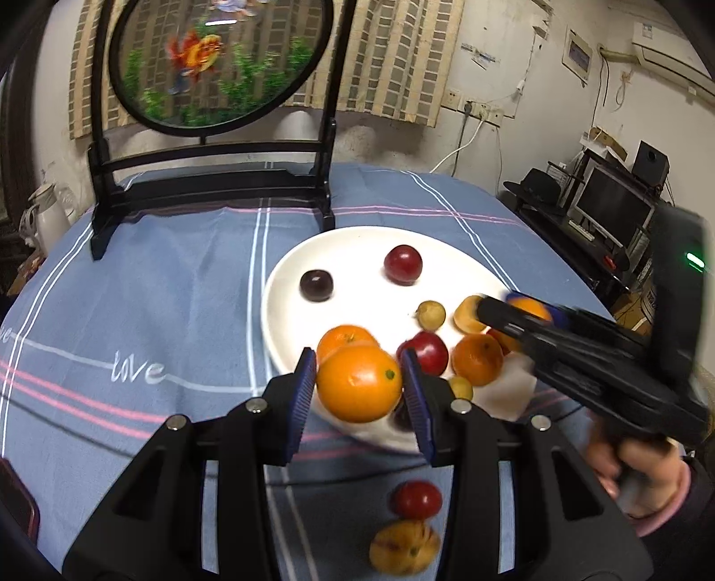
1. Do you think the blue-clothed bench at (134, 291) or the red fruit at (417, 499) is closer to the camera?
The red fruit, I think.
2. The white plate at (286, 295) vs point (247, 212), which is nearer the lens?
The white plate at (286, 295).
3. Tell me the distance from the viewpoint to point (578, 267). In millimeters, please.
About 787 millimetres from the camera.
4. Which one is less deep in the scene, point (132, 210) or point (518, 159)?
Point (132, 210).
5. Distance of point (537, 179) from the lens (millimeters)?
Approximately 967 millimetres.
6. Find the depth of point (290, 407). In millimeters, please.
The depth is 80 millimetres.
